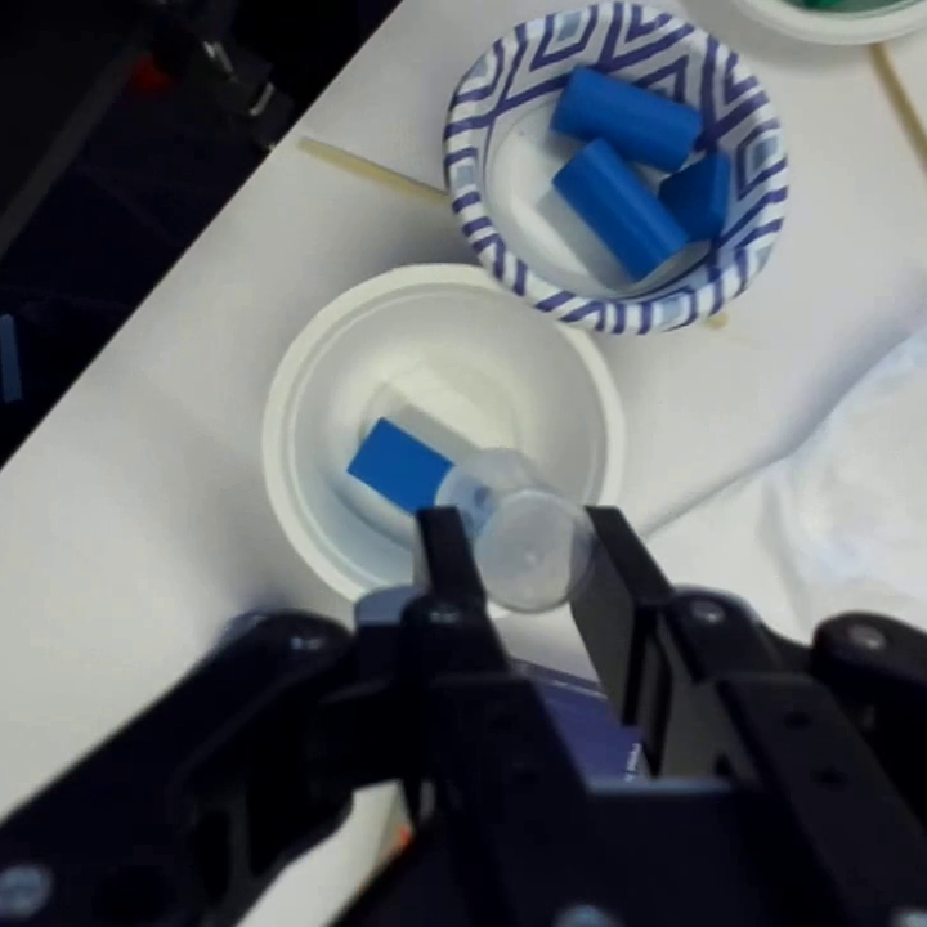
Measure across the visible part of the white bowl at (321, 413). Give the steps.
Actual size: about 15.4 cm
Edges: (264, 484), (589, 341)
Size in the image = sqrt((589 - 264)^2 + (484 - 341)^2) = 355 px
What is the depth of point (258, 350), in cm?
47.6
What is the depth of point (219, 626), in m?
0.486
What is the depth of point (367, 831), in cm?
49.3
